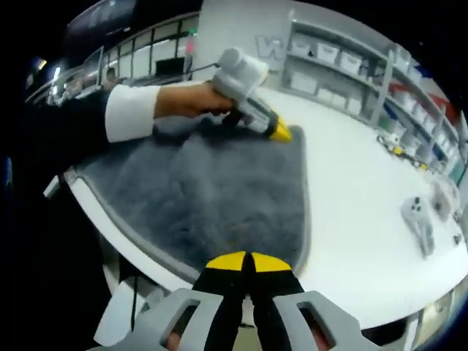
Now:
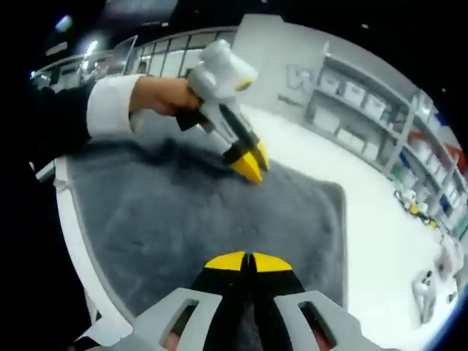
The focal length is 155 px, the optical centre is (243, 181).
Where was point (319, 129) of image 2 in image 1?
[297, 92]
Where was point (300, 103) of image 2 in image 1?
[274, 70]
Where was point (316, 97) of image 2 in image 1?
[289, 62]
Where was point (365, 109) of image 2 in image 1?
[340, 66]
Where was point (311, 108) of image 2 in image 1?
[287, 73]
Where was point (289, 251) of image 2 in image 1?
[251, 171]
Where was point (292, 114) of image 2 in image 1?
[268, 82]
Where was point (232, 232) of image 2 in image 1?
[205, 164]
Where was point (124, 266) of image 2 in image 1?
[129, 201]
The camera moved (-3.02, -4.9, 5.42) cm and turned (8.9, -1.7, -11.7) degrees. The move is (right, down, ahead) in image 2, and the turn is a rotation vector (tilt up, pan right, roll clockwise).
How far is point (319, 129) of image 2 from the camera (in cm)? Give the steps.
Same point in image 1: (297, 92)
Lens distortion: too large to triangulate
Depth ≈ 195.8 cm
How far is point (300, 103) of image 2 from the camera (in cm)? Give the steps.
Same point in image 1: (274, 70)
Lens distortion: too large to triangulate
Depth ≈ 231.2 cm
